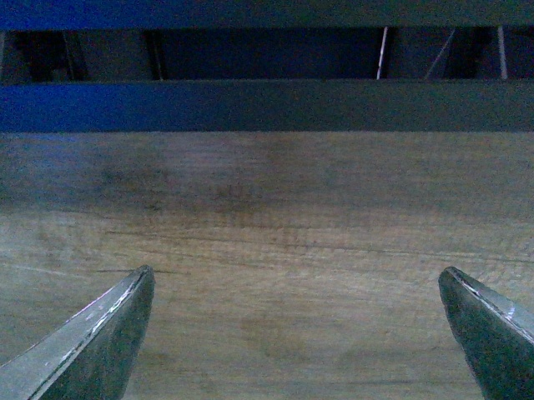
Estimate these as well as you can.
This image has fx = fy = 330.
Measured along the approach axis, the fingertips are short of the wood-grain board located at <284, 233> by 10cm.
